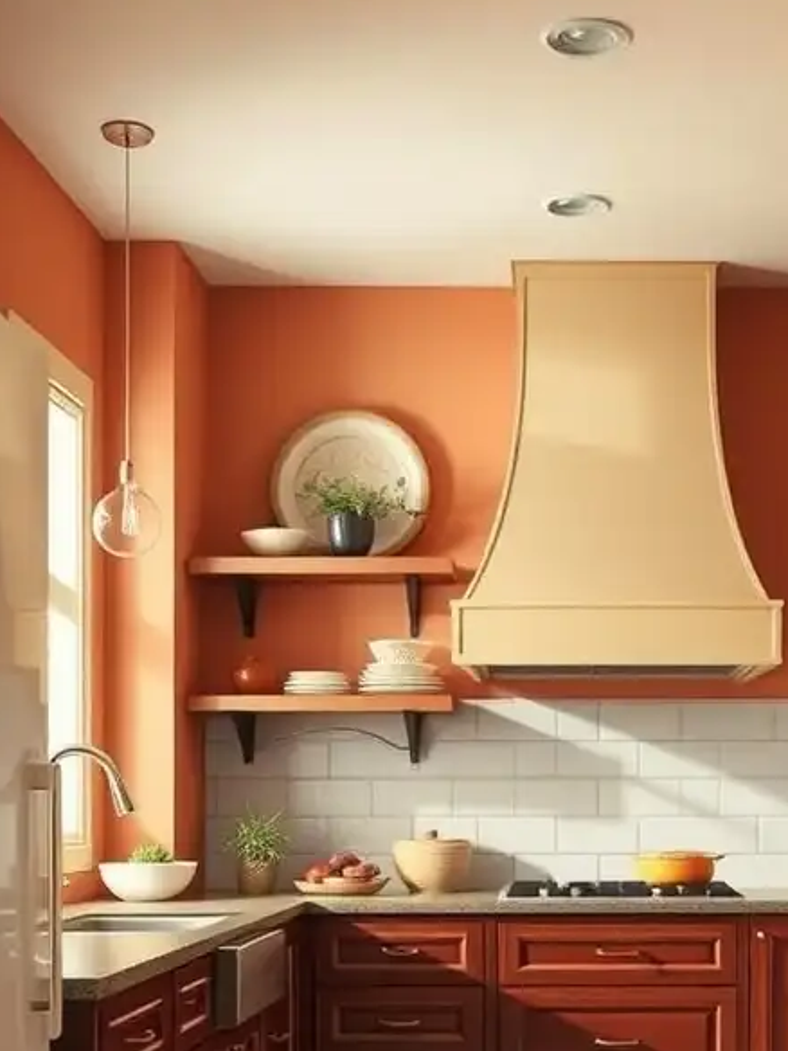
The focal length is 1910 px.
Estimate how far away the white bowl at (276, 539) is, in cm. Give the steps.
Opposite edges: (242, 543), (311, 539)
Physical size ≈ 20.6 cm
Size in pixels = √((311 − 242)² + (543 − 539)²) = 69 px
Distance from the camera = focal length × physical size / size in pixels = 1910 × 20.6 / 69 = 570.2 cm
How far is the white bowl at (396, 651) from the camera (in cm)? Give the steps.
Opposite edges: (368, 649), (433, 649)
Physical size ≈ 19.4 cm
Size in pixels = 433 − 368 = 65 px
Distance from the camera = focal length × physical size / size in pixels = 1910 × 19.4 / 65 = 570.1 cm
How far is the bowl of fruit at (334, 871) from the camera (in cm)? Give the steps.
Opposite edges: (294, 882), (386, 884)
Physical size ≈ 26.6 cm
Size in pixels = √((386 − 294)² + (884 − 882)²) = 92 px
Distance from the camera = focal length × physical size / size in pixels = 1910 × 26.6 / 92 = 552.2 cm
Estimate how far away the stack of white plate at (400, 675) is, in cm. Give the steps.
Opposite edges: (357, 680), (442, 678)
Physical size ≈ 25.1 cm
Size in pixels = √((442 − 357)² + (680 − 678)²) = 85 px
Distance from the camera = focal length × physical size / size in pixels = 1910 × 25.1 / 85 = 564.0 cm
